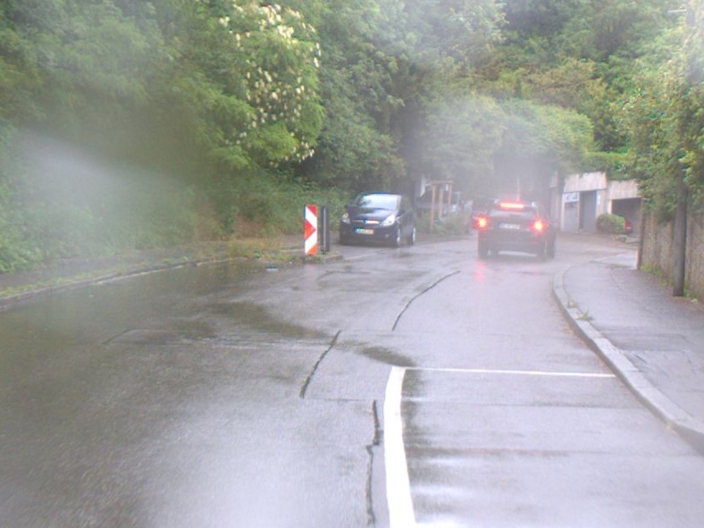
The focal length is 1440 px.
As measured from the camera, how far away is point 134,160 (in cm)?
3139

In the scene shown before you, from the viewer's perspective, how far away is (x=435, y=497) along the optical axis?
7.50 meters

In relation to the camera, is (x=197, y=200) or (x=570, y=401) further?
(x=197, y=200)

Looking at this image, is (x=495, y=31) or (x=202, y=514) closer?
(x=202, y=514)

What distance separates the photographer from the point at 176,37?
3298 cm

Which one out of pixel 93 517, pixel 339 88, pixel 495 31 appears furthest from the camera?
pixel 495 31

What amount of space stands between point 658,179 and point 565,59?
55.2 m

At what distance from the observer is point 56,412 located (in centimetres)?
995

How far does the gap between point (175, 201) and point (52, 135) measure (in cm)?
328

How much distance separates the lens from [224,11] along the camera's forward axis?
1310 inches

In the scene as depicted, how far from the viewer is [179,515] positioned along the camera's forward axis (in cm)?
708

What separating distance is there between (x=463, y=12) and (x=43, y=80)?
49.4 metres

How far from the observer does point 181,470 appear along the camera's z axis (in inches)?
321

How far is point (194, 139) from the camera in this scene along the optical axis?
105ft

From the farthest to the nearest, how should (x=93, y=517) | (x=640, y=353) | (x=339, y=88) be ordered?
(x=339, y=88)
(x=640, y=353)
(x=93, y=517)

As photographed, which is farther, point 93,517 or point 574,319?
point 574,319

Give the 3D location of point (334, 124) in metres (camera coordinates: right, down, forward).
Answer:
(-0.52, -3.91, 42.53)

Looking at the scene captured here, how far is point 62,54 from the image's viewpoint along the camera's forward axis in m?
27.4

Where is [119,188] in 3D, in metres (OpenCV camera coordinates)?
(-4.44, -1.39, 27.31)

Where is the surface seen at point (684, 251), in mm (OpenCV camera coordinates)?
(4816, -177, 21269)

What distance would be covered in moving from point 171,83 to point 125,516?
82.2 ft

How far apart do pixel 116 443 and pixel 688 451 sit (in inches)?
140

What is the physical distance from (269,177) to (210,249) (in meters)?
14.8
